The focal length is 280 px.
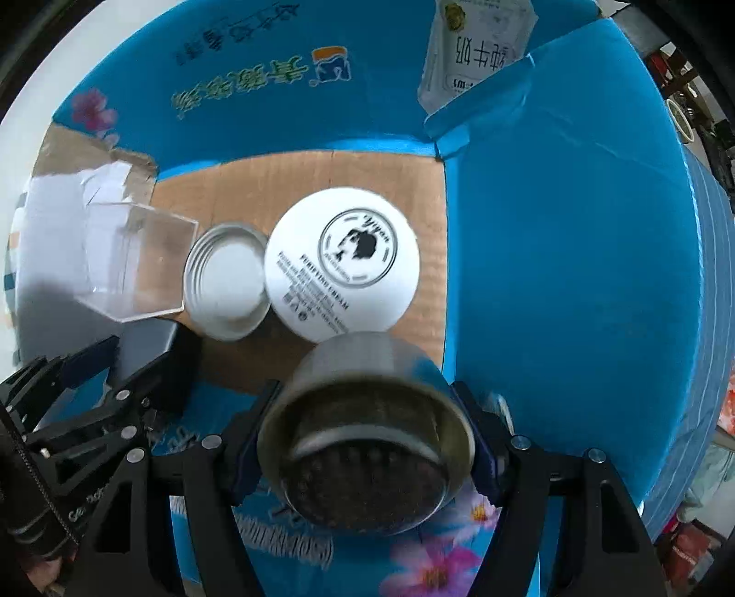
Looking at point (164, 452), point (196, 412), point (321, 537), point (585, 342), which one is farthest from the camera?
point (196, 412)

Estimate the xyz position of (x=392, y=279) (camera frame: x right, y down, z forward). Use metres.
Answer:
(0.011, -0.013, 0.110)

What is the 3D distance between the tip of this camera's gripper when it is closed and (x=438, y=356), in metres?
0.042

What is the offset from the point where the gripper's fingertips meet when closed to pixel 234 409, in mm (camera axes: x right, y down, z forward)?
(-80, 23, 22)

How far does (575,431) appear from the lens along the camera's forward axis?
2.78 inches

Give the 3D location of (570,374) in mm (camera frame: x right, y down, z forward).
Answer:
(71, 22, 77)

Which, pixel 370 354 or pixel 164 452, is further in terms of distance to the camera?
pixel 164 452

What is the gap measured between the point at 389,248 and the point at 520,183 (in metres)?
0.063

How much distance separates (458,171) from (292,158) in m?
0.096

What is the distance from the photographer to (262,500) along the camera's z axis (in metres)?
0.105

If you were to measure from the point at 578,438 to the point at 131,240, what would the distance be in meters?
0.291

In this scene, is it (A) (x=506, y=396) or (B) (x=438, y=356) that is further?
(B) (x=438, y=356)

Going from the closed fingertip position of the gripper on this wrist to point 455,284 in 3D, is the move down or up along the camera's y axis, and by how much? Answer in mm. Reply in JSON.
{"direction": "up", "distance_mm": 50}

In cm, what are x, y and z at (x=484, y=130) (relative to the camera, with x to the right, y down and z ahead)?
(5.8, -8.7, 10.6)

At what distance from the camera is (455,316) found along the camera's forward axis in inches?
5.49

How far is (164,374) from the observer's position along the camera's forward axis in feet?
0.420

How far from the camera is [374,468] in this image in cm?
6.8

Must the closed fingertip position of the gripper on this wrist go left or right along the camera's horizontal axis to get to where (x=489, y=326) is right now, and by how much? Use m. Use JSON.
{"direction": "right", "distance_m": 0.055}

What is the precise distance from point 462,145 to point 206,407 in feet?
0.692

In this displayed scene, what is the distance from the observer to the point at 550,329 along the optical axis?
87 millimetres

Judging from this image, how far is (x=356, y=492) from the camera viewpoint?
70 millimetres

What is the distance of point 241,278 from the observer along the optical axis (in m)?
0.139

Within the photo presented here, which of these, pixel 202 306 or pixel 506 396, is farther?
pixel 202 306

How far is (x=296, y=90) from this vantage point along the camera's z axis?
0.106 meters

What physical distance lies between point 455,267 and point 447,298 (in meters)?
0.017

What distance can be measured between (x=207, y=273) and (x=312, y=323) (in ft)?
0.250

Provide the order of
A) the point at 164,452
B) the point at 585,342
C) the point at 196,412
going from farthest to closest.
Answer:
the point at 196,412 → the point at 164,452 → the point at 585,342
